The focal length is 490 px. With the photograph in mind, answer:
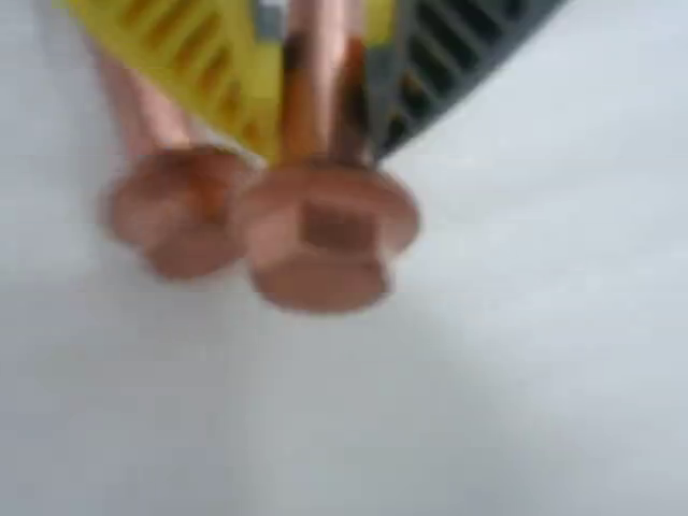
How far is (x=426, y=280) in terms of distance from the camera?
0.14 m

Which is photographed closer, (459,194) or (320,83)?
(320,83)

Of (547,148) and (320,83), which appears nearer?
(320,83)

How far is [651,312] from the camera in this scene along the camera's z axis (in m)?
0.14

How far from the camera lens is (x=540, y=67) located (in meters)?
0.12

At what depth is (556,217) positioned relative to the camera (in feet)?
0.43

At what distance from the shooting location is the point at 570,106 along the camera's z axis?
12.2cm

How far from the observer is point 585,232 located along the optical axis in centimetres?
13.2

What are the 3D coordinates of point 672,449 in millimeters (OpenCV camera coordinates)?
(105, 61, 150)

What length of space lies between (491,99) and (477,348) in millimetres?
71

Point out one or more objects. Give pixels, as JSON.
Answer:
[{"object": "copper bolt", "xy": [324, 230]}]

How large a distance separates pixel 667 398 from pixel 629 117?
0.276 ft

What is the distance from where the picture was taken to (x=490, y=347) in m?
0.14

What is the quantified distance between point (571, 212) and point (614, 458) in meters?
0.08

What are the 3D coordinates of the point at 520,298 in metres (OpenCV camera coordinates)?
(0.054, 0.013, 0.139)

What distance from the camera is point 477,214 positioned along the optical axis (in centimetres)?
13.3

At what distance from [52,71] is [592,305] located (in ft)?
0.53
